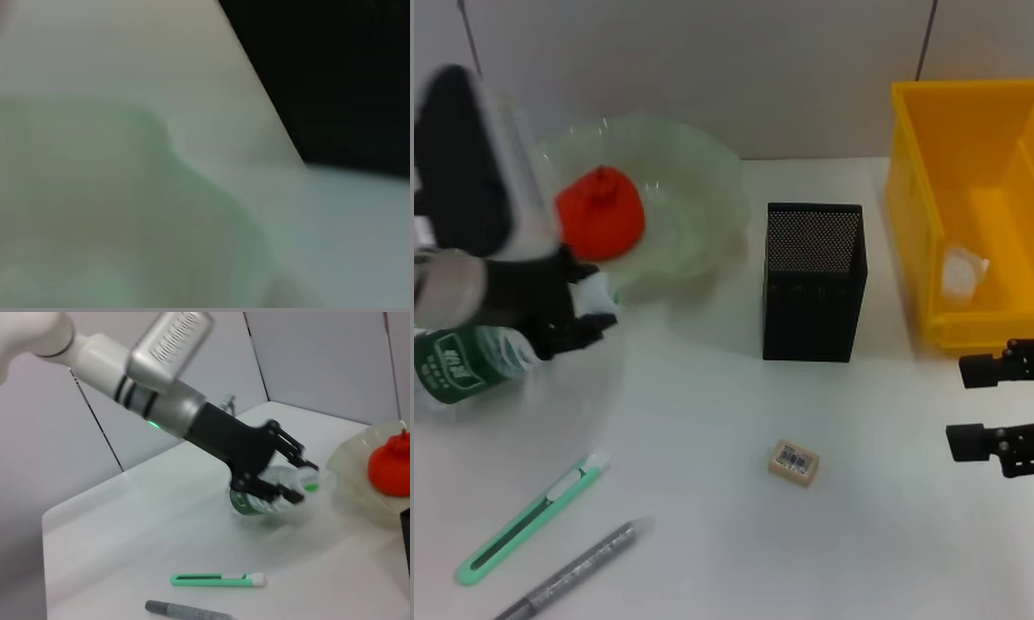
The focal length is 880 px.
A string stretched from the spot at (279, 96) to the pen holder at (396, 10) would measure 6.3 centimeters.
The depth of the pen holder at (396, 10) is 21.1 centimeters.
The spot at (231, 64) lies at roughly 32.1 centimeters from the camera.
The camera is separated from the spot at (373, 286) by 26.7 centimeters.
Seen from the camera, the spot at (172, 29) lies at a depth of 33.9 centimeters.
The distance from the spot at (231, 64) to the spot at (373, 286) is 9.8 centimeters.
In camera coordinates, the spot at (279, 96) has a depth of 26.8 centimeters.
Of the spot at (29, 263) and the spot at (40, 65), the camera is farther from the spot at (40, 65).
